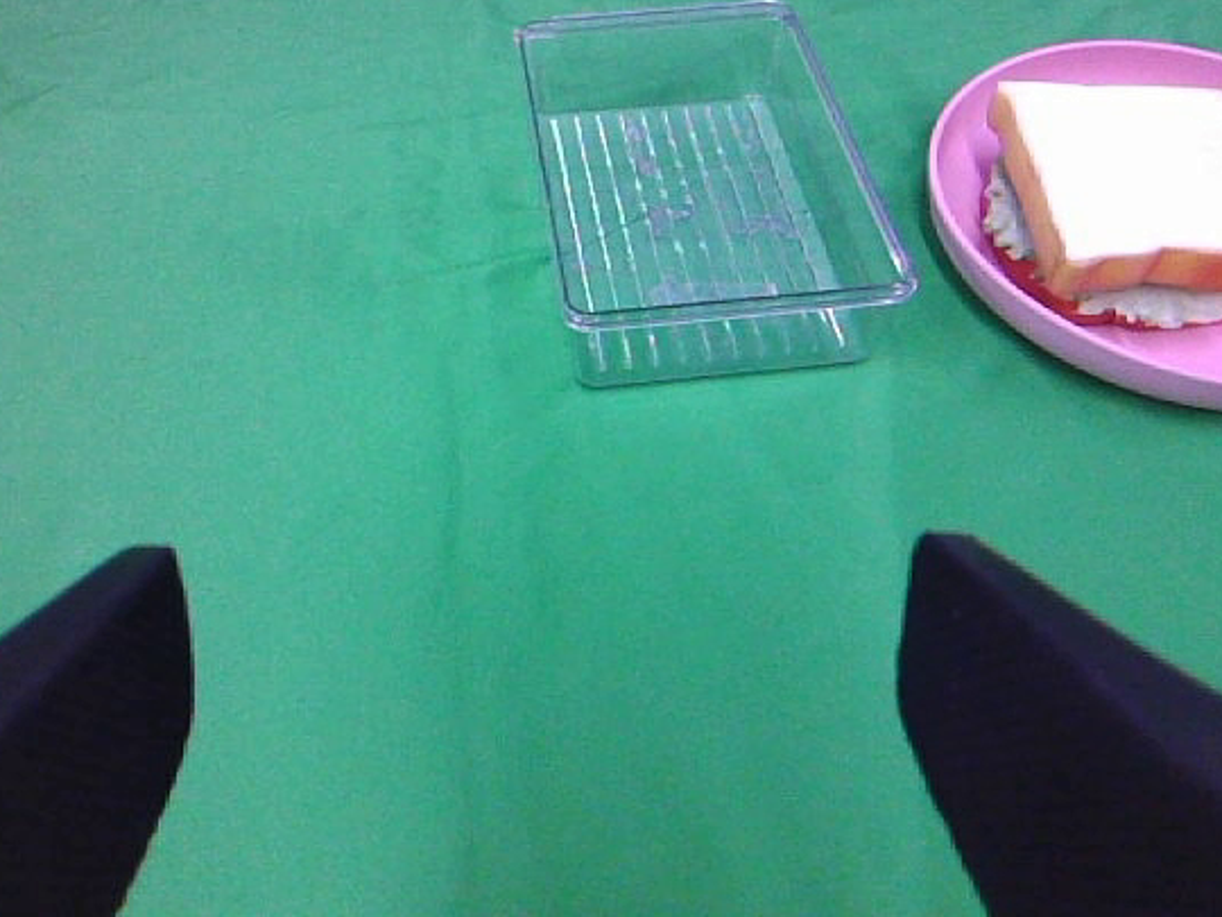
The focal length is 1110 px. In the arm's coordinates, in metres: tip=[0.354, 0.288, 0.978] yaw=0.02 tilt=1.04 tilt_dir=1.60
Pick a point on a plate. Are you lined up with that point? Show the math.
Plate: pixel (1089, 331)
Going straight down, the gripper lands: below the image
Error right in the image ≈ 0.224 m
Error up in the image ≈ 0.232 m
Image right, in the arm's axes = (cos(yaw), sin(yaw)) = (cos(0.02), sin(0.02)) = (1.000, 0.020)
Image up, in the arm's axes = (-sin(yaw), cos(yaw)) = (-0.020, 1.000)
Move = error right × image right + error up × image up = 0.224 × (1.000, 0.020) + 0.232 × (-0.020, 1.000) = (0.219, 0.236) m
Goal = tip + move = (0.354, 0.288) + (0.219, 0.236) = (0.573, 0.524) m
Length of the move = √(0.219² + 0.236²) = 0.322 m
Lined up (within 0.02 m)? 0.322 ≥ 0.02, so no
